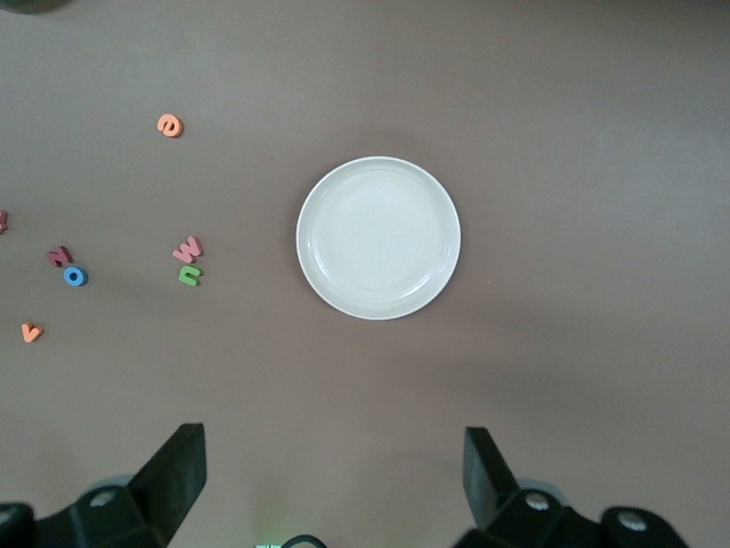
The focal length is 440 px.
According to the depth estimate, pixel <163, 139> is 53.7 cm from the camera.
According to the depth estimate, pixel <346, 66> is 51.5 cm from the camera.
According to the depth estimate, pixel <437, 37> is 50.6 cm from the camera.
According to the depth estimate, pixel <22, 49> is 51.9 cm from the camera.
